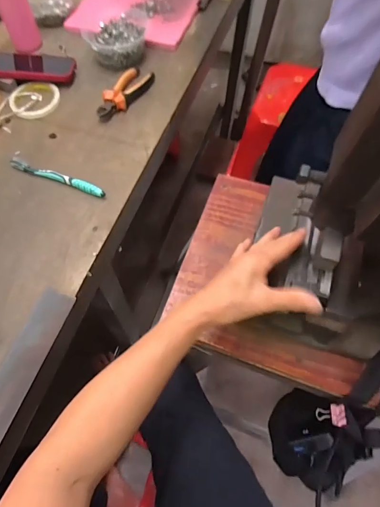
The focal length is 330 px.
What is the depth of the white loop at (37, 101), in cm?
64.9
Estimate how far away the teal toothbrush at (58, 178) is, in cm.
55.7
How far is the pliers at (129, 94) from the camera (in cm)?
63.1
